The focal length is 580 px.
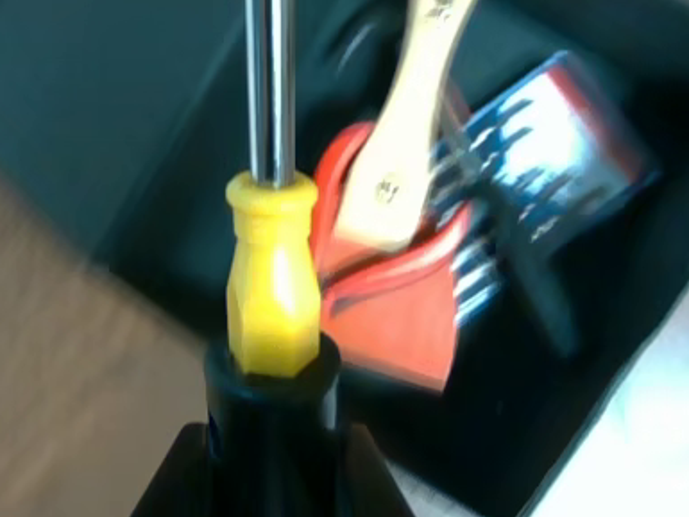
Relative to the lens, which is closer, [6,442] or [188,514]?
[188,514]

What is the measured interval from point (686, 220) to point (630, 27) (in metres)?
0.079

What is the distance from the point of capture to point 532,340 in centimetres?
28.3

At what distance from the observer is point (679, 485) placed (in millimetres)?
284

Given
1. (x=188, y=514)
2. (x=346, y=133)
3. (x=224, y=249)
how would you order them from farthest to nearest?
(x=224, y=249), (x=346, y=133), (x=188, y=514)

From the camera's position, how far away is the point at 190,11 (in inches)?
11.72

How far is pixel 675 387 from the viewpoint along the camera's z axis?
0.284 meters

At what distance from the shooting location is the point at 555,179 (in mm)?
281

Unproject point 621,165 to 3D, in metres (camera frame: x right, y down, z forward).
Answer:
(0.126, -0.043, 0.280)

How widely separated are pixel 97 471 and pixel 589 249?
273 millimetres

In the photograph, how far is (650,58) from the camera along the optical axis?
0.254 meters

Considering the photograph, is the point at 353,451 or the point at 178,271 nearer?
the point at 353,451

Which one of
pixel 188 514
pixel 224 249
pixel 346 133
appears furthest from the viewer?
pixel 224 249

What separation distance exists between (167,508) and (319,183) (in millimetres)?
199

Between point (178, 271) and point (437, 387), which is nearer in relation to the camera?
point (437, 387)

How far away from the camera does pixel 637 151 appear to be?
0.917 feet

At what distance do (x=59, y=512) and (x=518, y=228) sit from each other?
28.0 centimetres

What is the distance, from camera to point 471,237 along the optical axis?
0.897 ft

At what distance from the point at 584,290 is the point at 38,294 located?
27.8cm

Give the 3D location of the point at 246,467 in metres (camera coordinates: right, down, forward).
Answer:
(-0.012, 0.025, 0.068)

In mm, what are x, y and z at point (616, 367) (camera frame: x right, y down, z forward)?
(94, 38, 213)

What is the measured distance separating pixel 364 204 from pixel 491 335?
0.090 metres

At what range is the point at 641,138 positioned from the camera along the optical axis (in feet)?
0.920
